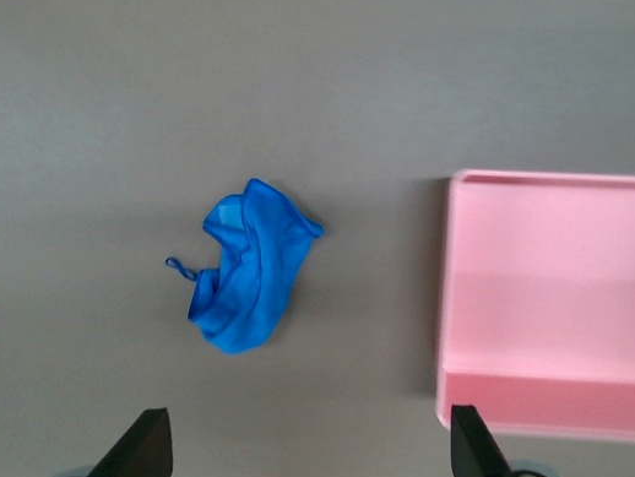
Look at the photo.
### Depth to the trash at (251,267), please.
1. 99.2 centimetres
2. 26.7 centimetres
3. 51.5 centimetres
3.

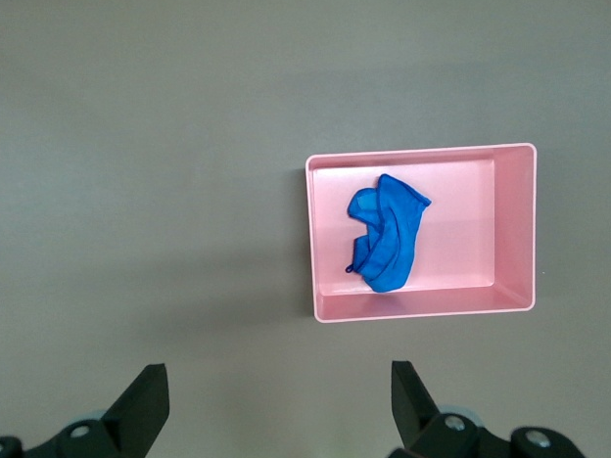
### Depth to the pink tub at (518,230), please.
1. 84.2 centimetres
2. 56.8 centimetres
2.

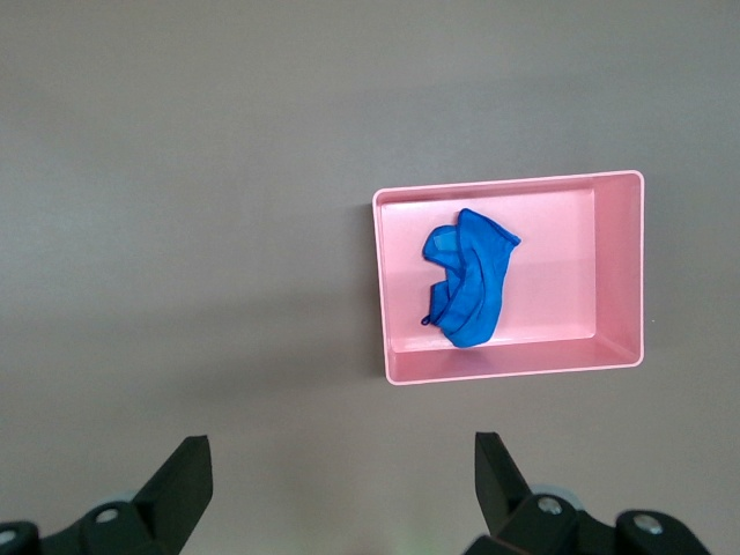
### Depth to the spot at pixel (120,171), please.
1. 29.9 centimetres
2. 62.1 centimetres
2.

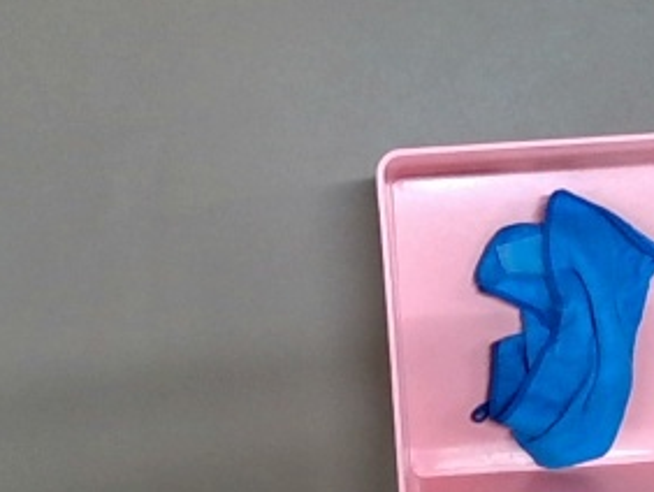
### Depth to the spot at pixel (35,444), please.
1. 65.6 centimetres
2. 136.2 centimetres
1.

